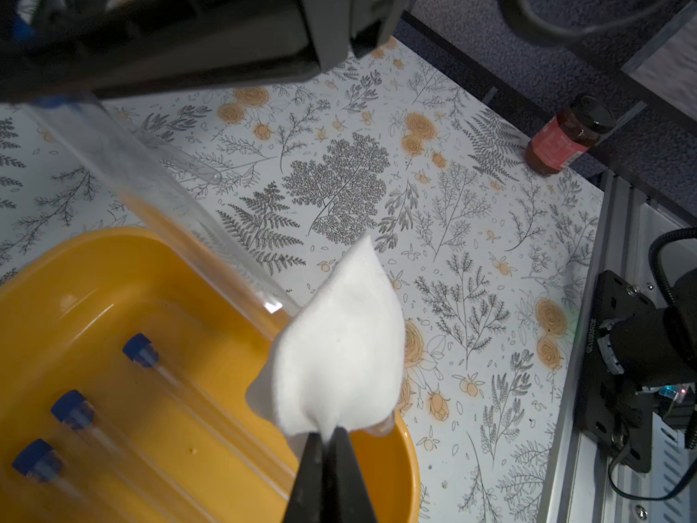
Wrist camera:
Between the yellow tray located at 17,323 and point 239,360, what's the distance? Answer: about 12.7cm
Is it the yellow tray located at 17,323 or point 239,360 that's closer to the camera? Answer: the yellow tray located at 17,323
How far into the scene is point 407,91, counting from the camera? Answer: about 45.4cm
